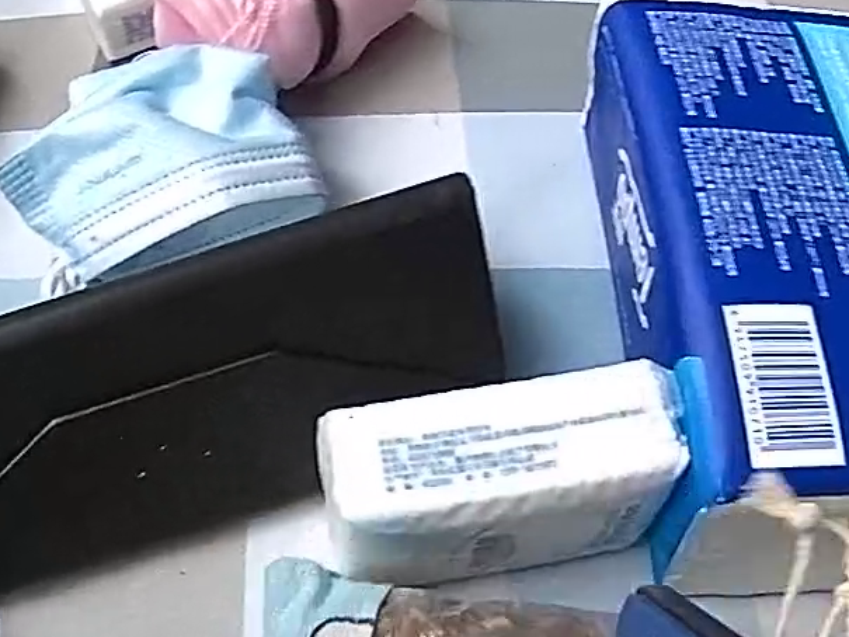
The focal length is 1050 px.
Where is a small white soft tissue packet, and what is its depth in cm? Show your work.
Pixel: (540, 469)
Endpoints: (327, 506), (685, 445)
Span in pixels = √((685 − 327)² + (506 − 445)²) = 363 px
Physical span ≈ 7.2 cm
Depth = focal length × physical span ÷ span in pixels = 1050 × 7.2 ÷ 363 = 20.8 cm
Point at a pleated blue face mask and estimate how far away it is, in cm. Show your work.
Pixel: (174, 152)
Endpoints: (12, 203), (284, 116)
Span in pixels = √((284 − 12)² + (203 − 116)²) = 286 px
Physical span ≈ 7.6 cm
Depth = focal length × physical span ÷ span in pixels = 1050 × 7.6 ÷ 286 = 27.9 cm
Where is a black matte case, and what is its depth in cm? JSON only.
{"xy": [96, 424], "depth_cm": 22.4}
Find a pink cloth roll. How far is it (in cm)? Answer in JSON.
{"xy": [229, 0], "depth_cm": 29.1}
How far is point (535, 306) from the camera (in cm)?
27.8
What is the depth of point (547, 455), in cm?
20.0
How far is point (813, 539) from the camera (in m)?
0.201
